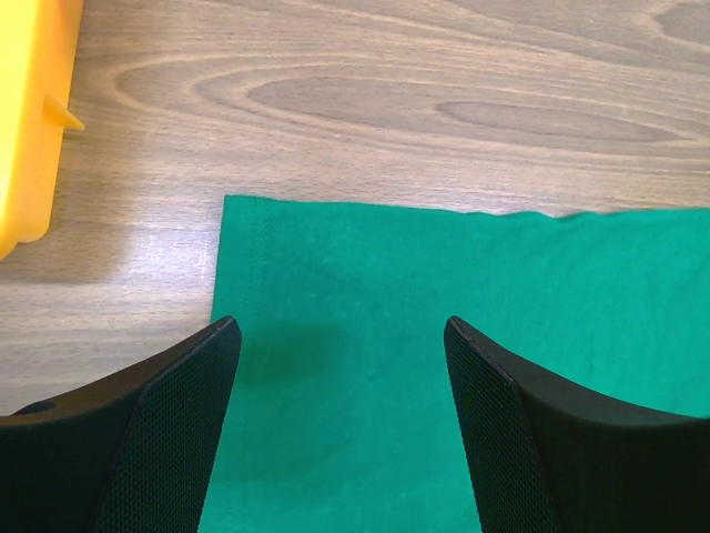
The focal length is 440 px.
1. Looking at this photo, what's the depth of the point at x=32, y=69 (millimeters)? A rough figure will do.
About 132 mm
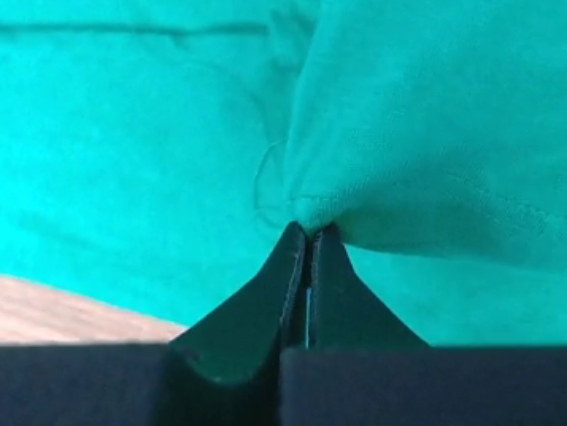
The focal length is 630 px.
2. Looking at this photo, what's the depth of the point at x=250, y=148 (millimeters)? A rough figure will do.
About 191 mm
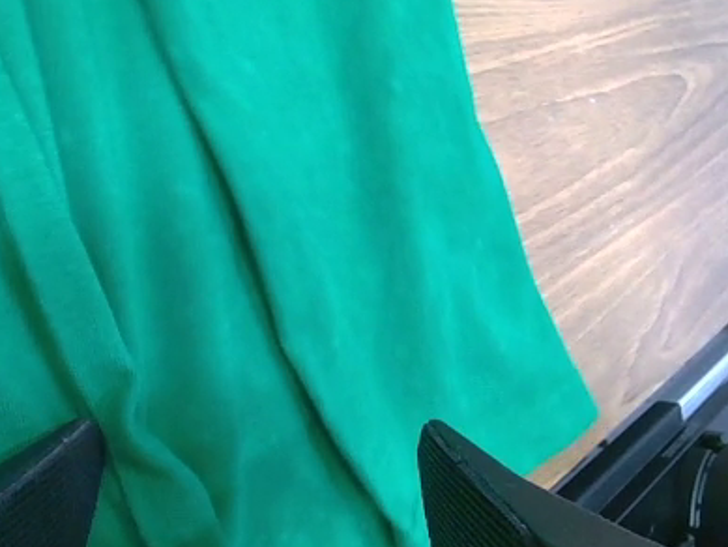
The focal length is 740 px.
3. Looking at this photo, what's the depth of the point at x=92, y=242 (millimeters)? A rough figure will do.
About 146 mm
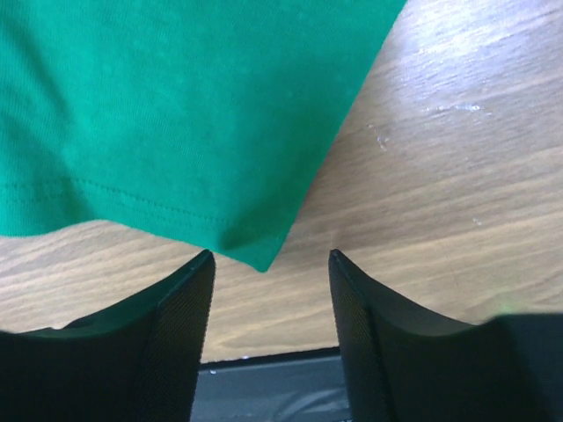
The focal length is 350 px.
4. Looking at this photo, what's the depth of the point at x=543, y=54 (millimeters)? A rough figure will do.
About 100 mm
